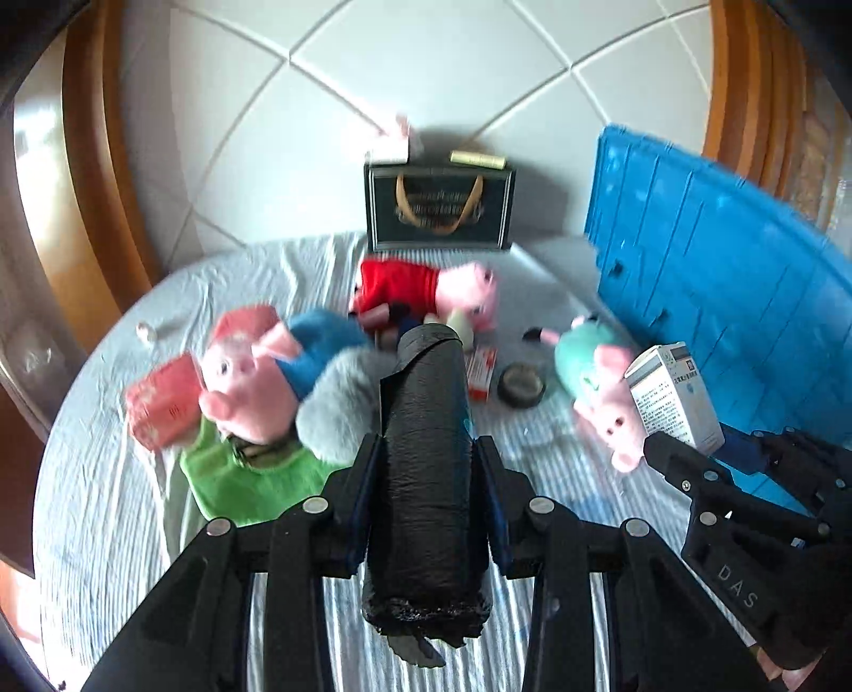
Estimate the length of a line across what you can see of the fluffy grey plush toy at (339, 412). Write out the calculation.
Real span ≈ 9.4 cm
Opposite edges: (327, 461), (356, 348)
Apparent span = √((356 − 327)² + (461 − 348)²) = 117 px
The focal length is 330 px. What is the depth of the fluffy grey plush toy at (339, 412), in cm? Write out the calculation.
Depth = focal length × real span / apparent span = 330 × 9.4 / 117 = 26.5 cm
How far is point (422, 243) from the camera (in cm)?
59.6
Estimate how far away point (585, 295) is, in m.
0.513
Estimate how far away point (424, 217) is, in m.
0.560
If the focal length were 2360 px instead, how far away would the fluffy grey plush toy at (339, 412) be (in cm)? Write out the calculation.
Depth = focal length × real span / apparent span = 2360 × 9.4 / 117 = 189.6 cm
